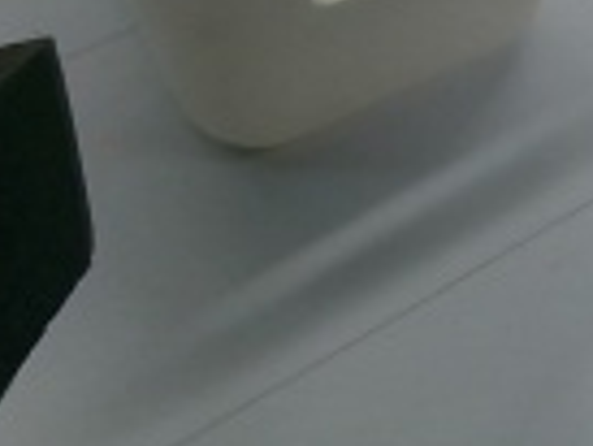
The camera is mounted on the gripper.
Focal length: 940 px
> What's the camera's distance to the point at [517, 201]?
20.5cm.
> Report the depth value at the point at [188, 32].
16.8cm.
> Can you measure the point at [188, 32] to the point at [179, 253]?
5.5cm.
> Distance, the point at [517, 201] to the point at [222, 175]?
6.5cm.
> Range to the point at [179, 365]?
19.7cm.
